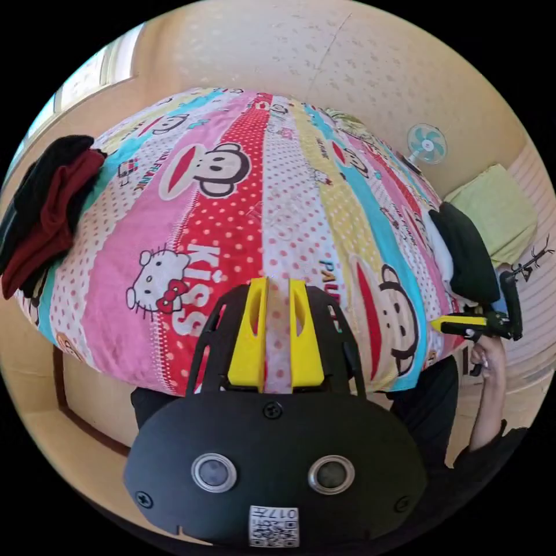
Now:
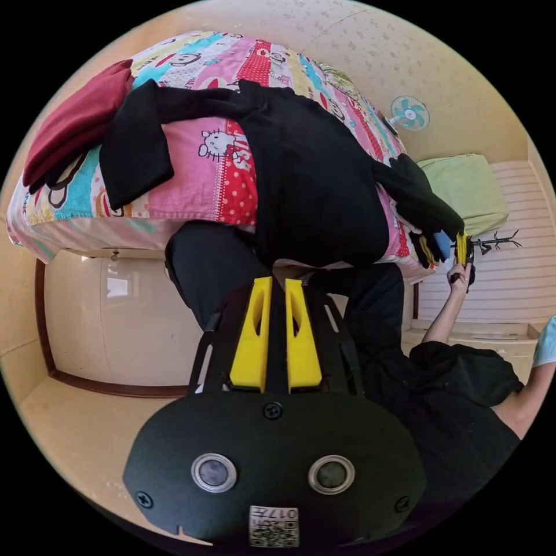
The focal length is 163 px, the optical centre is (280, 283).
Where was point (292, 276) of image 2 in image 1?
hidden
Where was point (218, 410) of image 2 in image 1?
on the gripper
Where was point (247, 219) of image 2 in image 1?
hidden
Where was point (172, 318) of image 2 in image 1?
hidden
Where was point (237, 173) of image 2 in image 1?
[183, 344]
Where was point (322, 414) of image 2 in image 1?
on the gripper
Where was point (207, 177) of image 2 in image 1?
[144, 348]
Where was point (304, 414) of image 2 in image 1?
on the gripper
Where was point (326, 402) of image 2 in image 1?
on the gripper
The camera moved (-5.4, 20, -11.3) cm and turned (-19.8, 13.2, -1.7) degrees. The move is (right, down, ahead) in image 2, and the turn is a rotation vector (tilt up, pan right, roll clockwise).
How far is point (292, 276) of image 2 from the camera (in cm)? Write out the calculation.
Match in image 1: hidden, so can't triangulate
Depth by eye ≈ 99.7 cm
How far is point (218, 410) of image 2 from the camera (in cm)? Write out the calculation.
Match in image 1: it moves with the camera, so can't triangulate
Depth by eye ≈ 4.5 cm
